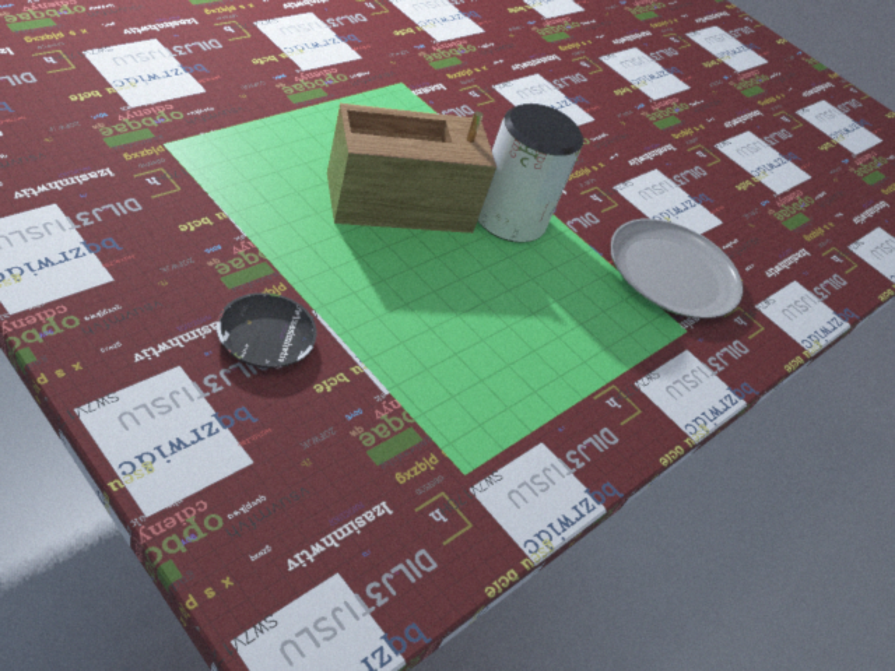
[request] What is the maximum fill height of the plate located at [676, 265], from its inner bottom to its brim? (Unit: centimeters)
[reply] about 1.0 cm
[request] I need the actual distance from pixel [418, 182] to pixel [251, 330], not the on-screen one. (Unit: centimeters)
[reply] about 20.3 cm
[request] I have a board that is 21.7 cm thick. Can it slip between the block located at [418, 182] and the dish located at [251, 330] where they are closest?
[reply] no
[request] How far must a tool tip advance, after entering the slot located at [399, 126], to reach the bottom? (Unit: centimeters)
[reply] about 1.8 cm
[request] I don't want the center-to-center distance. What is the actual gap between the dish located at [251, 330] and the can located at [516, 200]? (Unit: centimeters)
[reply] about 21.6 cm
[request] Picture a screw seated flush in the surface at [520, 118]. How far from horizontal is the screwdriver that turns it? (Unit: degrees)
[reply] about 90°
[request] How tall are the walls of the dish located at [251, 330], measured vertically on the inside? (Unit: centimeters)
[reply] about 1.1 cm
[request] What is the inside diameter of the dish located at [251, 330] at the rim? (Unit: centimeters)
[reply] about 7.0 cm
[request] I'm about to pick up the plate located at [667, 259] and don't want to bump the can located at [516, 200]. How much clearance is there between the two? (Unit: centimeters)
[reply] about 6.3 cm
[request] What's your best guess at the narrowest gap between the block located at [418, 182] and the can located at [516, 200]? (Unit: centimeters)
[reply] about 0.5 cm
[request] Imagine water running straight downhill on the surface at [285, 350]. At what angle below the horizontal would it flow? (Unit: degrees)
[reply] about 1°
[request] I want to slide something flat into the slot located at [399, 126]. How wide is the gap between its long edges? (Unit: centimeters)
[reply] about 3.4 cm
